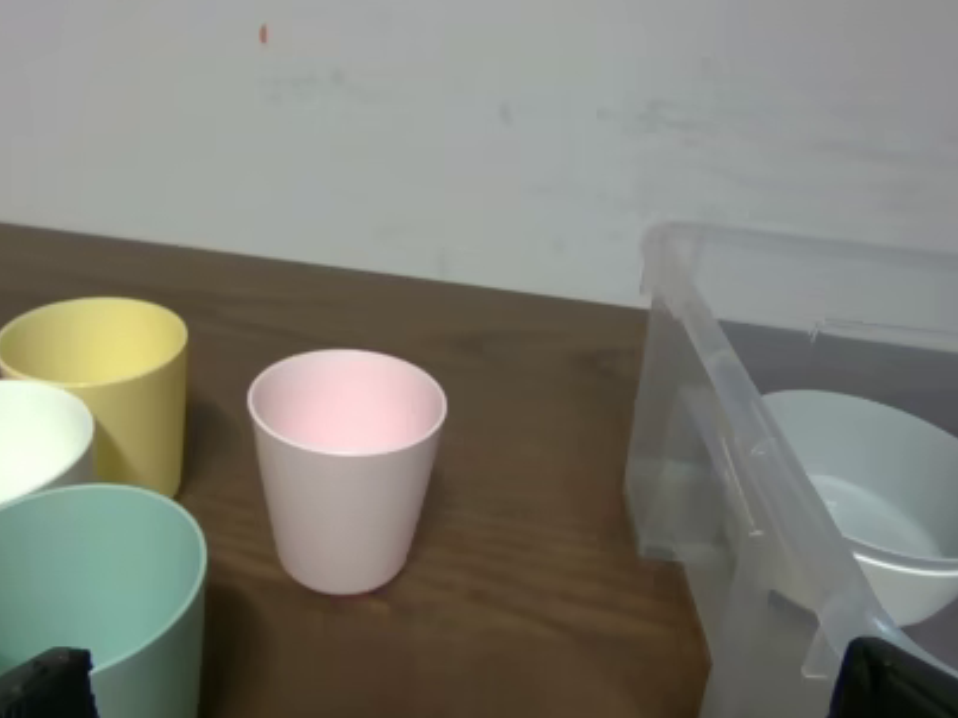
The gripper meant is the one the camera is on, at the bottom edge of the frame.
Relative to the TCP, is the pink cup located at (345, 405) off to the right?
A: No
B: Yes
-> A
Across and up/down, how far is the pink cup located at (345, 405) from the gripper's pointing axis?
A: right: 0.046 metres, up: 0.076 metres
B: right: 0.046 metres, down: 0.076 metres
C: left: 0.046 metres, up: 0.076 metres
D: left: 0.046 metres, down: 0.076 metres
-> D
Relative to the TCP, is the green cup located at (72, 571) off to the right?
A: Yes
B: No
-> B
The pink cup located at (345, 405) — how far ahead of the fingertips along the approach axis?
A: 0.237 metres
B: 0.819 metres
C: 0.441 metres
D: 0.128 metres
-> A
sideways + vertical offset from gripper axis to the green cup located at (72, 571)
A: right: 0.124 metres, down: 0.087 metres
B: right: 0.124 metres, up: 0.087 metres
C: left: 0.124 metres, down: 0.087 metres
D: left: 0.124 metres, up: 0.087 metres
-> C
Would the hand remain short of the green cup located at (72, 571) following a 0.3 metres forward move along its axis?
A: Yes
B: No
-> B
